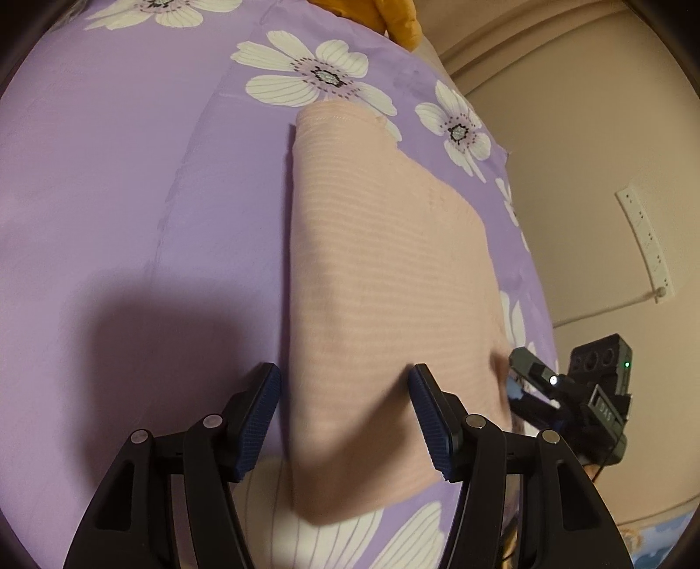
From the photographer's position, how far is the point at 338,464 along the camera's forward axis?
9.8 centimetres

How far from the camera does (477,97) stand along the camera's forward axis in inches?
39.80

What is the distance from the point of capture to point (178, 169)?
0.360 ft

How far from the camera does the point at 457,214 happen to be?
8.82 inches

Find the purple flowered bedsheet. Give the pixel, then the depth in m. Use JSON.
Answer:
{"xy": [131, 175], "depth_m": 0.092}

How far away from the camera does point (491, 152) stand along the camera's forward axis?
20.29 inches

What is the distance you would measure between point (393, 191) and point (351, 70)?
12.01 inches

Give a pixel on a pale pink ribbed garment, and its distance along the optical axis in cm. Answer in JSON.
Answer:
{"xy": [385, 280], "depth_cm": 13.1}

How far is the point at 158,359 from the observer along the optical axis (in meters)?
0.083

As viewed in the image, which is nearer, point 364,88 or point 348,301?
point 348,301

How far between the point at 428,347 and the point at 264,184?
0.426ft

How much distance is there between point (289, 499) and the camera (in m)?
0.095

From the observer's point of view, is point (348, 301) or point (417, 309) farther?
point (417, 309)

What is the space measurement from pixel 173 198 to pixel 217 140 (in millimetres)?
55

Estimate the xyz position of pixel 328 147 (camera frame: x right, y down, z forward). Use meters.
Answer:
(-0.012, -0.087, 0.136)

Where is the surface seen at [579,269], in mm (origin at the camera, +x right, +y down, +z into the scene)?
(805, -108, 684)

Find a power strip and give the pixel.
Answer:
(648, 245)

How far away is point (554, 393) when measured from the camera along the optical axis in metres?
0.146

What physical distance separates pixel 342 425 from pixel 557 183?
45.32 inches

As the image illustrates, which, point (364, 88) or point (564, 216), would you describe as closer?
point (364, 88)
